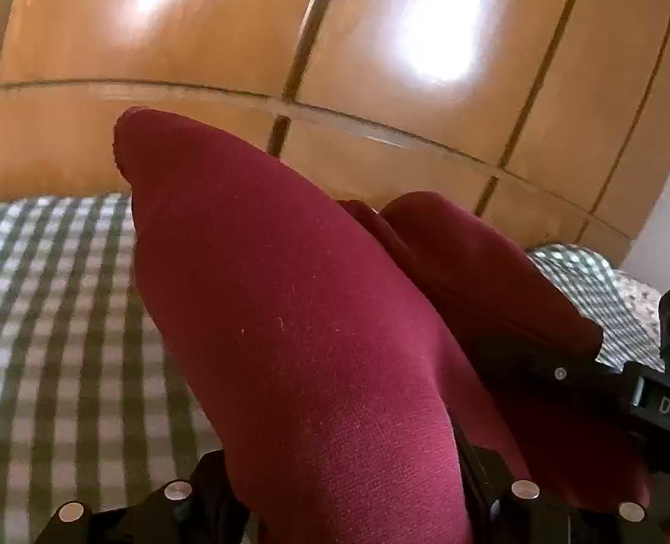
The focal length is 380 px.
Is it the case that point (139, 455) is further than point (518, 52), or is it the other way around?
point (518, 52)

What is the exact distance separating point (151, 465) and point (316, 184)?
0.415 metres

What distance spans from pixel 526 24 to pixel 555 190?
0.351 m

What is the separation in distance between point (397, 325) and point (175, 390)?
0.511 feet

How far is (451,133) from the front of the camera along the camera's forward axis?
53.1 cm

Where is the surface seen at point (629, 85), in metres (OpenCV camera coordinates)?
(0.621, -0.441, 0.572)

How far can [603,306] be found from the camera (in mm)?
598

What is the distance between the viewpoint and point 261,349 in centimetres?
8.4

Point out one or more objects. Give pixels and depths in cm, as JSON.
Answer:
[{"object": "wooden panelled wardrobe", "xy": [291, 26], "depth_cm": 37.9}, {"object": "dark red garment", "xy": [310, 344], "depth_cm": 8.4}]

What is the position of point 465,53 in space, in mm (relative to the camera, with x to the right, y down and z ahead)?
(178, -321, 460)

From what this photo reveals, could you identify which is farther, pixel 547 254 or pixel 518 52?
pixel 547 254

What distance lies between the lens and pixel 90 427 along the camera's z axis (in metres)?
0.157

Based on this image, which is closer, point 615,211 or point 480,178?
point 480,178

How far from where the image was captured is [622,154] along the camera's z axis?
682 millimetres

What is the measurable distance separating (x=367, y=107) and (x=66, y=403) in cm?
45.9

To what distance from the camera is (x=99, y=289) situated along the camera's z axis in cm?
24.7

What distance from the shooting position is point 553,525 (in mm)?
55

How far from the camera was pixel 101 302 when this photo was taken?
237mm
